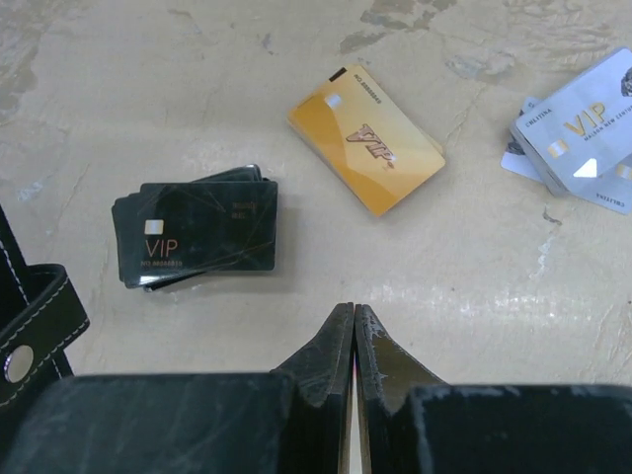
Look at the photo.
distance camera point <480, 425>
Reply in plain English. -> Relative to the camera, point <480, 425> sits at a depth of 1.2 inches.
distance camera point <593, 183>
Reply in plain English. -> Relative to the camera, point <593, 183> sits at a depth of 10.0 inches.
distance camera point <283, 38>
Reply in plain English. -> Relative to the camera, point <283, 38> sits at a depth of 12.1 inches.
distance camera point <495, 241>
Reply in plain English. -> Relative to the camera, point <495, 241> sits at a depth of 10.2 inches.
